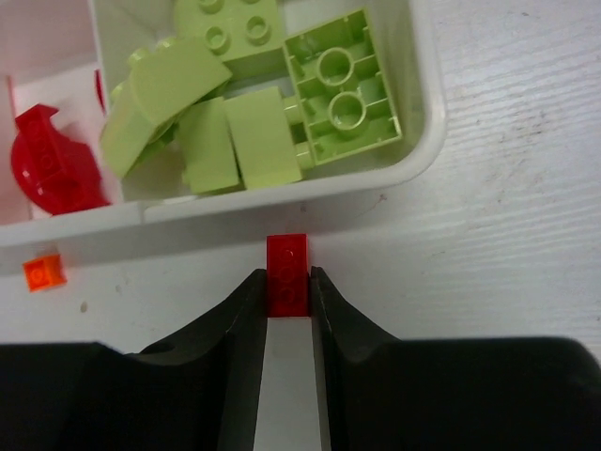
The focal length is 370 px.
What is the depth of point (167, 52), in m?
0.119
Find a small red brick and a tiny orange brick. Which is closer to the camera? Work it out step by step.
Small red brick: at (288, 272), depth ≈ 13.9 cm
Tiny orange brick: at (43, 272), depth ≈ 18.7 cm
Compare the depths: 13.9 < 18.7
Answer: small red brick
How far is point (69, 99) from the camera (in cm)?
18.0
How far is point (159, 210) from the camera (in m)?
0.107
